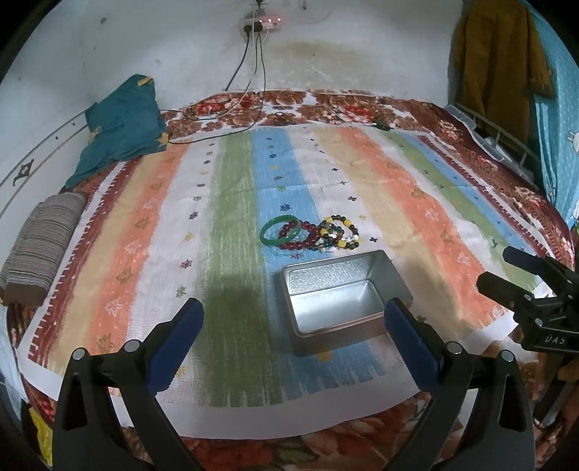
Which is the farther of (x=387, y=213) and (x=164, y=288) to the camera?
(x=387, y=213)

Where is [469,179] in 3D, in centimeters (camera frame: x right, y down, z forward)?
(63.9, -21.5, 59.8)

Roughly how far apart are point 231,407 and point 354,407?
0.133 metres

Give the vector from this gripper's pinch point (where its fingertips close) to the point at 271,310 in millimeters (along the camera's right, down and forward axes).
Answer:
(-29, 61, 159)

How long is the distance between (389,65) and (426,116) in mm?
347

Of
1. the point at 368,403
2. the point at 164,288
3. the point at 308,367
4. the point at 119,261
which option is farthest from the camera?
the point at 119,261

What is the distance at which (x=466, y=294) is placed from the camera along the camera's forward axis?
0.295 m

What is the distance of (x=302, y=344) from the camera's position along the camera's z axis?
21.8 centimetres

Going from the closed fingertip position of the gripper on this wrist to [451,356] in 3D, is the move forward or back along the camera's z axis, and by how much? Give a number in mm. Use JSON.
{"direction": "back", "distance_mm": 74}

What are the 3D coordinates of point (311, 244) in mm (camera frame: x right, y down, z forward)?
(30, 8, 378)

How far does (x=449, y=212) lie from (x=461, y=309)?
28.2 cm

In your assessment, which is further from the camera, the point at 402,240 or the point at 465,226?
the point at 465,226

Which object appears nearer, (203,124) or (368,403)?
(368,403)

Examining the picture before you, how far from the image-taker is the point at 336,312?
28.6 centimetres

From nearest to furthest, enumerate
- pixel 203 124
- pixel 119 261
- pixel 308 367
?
1. pixel 308 367
2. pixel 119 261
3. pixel 203 124

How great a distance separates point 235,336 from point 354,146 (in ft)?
2.113

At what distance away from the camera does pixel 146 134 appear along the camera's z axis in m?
0.656

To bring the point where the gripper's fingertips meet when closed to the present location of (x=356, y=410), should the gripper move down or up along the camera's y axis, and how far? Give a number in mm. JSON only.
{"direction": "down", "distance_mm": 138}

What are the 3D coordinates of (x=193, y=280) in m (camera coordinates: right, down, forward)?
(-0.153, 0.063, 0.314)

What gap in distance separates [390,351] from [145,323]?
33.6 cm

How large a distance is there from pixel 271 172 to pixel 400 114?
0.814 metres

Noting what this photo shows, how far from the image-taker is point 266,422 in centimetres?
17.1

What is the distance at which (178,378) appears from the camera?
208 millimetres

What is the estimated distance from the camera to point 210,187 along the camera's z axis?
48.5cm

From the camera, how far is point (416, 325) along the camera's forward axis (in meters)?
0.080

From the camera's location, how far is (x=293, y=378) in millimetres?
220

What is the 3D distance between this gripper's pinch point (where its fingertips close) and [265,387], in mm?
159
